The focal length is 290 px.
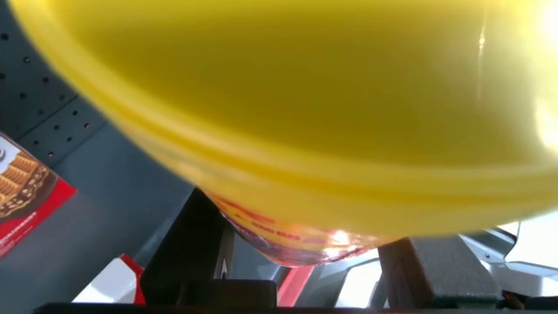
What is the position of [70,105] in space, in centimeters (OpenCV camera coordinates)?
(-23.3, -6.1, 32.1)

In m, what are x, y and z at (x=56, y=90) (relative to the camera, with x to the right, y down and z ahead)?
(-0.233, -0.072, 0.302)

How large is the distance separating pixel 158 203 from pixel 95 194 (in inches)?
2.83

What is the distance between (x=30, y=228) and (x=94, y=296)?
20.7 centimetres

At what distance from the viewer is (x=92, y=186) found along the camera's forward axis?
33.0cm

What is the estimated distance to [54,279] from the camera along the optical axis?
279 mm

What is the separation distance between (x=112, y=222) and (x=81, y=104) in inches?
5.57

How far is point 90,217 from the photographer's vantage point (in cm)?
31.2

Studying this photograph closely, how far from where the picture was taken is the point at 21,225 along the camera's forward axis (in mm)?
285

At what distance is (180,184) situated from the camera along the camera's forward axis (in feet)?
1.111

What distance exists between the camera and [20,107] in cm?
28.1

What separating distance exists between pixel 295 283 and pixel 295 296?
1.2 centimetres

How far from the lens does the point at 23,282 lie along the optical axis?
0.277 m

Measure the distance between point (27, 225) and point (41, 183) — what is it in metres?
0.049

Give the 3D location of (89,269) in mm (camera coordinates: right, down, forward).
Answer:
(-188, 108, 286)

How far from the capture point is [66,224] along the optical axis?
306mm

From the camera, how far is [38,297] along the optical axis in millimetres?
271

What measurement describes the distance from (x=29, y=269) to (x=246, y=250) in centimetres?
21.1
